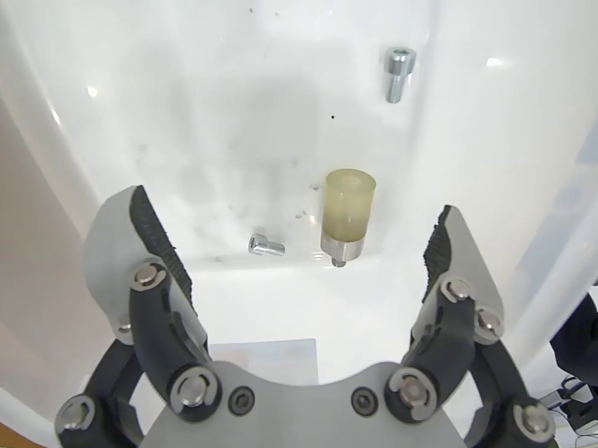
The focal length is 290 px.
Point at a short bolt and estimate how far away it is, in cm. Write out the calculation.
Location: (264, 245)
Opposite edges: (248, 243), (283, 244)
Size in pixels = √((283 − 248)² + (244 − 243)²) = 35 px
Actual size ≈ 2.2 cm
Depth = focal length × actual size ÷ size in pixels = 290 × 2.2 ÷ 35 = 18.2 cm
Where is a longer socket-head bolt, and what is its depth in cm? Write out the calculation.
Location: (398, 70)
Opposite edges: (395, 103), (401, 46)
Size in pixels = √((401 − 395)² + (103 − 46)²) = 57 px
Actual size ≈ 2.4 cm
Depth = focal length × actual size ÷ size in pixels = 290 × 2.4 ÷ 57 = 12.2 cm
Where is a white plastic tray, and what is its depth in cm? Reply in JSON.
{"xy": [11, 56], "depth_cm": 11.9}
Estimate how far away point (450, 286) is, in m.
0.09
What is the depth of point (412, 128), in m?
0.14
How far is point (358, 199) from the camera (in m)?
0.14
